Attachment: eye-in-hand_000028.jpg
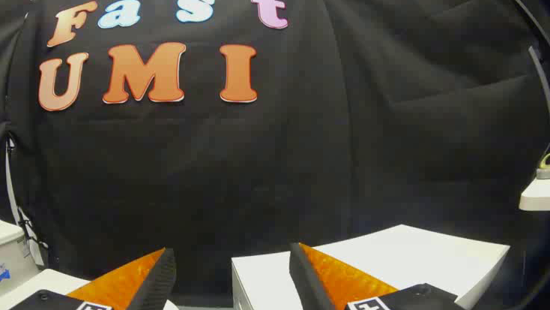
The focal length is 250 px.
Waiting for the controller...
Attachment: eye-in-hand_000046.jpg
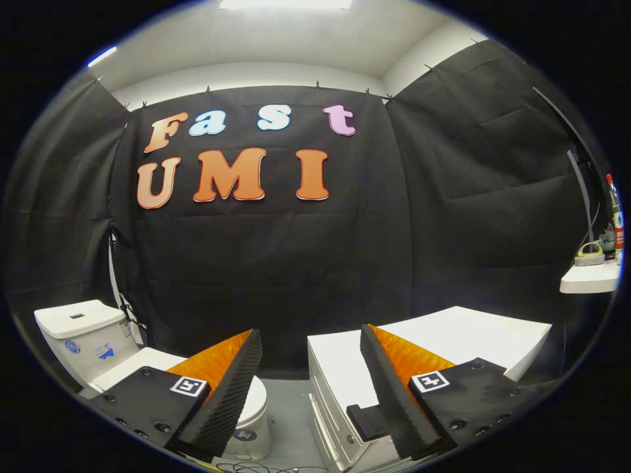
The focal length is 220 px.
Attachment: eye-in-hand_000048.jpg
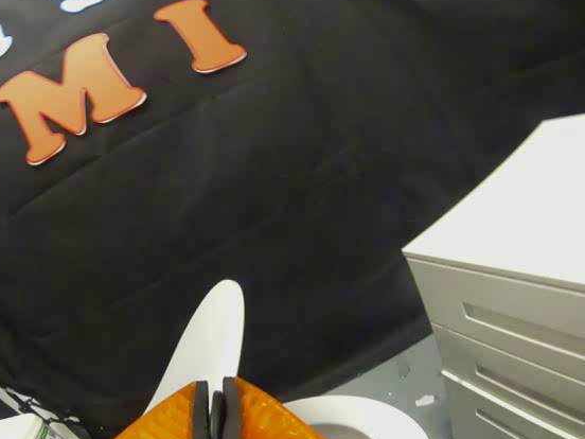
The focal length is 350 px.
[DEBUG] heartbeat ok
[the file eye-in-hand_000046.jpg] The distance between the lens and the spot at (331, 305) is 42 inches.
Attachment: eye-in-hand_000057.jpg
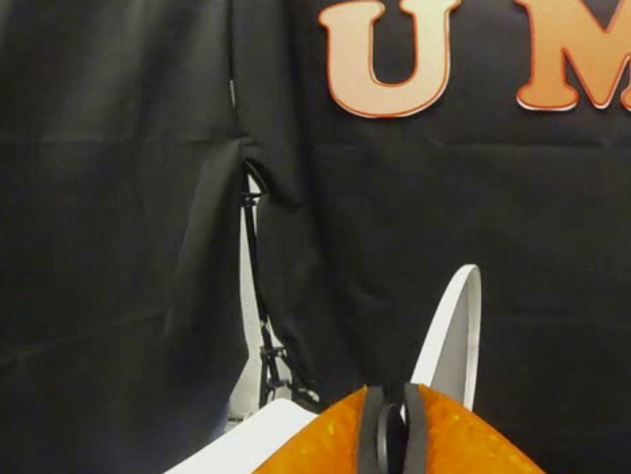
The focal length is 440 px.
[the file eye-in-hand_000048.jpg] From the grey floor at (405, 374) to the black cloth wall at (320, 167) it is 33 inches.
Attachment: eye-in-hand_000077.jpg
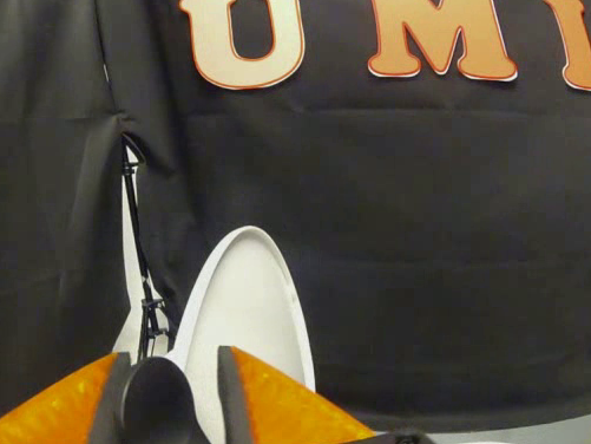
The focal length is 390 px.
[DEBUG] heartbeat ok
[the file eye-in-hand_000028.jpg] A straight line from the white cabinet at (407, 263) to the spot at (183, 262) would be 39 inches long.
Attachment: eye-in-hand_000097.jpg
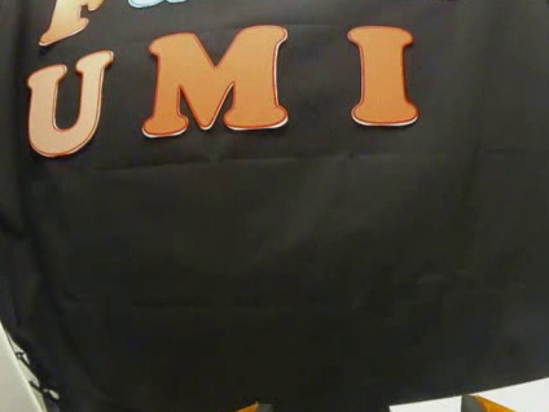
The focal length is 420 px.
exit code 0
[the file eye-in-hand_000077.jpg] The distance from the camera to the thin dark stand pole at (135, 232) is 43 inches.
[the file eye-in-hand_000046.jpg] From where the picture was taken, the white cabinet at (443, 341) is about 14 inches away.
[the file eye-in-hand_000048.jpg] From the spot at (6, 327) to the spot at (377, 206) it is 52 inches.
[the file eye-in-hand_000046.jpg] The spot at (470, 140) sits 29 inches from the camera.
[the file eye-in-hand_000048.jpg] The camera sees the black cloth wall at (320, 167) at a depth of 38 inches.
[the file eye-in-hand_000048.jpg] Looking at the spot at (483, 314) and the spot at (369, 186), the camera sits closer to the spot at (483, 314).
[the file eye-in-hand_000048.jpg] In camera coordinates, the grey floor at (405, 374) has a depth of 42 inches.
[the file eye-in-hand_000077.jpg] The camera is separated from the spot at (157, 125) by 39 inches.
